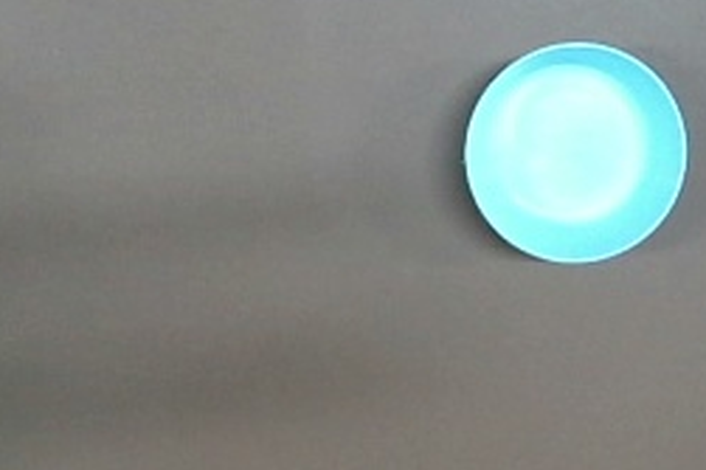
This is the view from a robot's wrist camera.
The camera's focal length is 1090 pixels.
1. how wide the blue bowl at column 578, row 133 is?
Approximately 12.2 centimetres.
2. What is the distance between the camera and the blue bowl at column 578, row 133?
Approximately 62.9 centimetres.
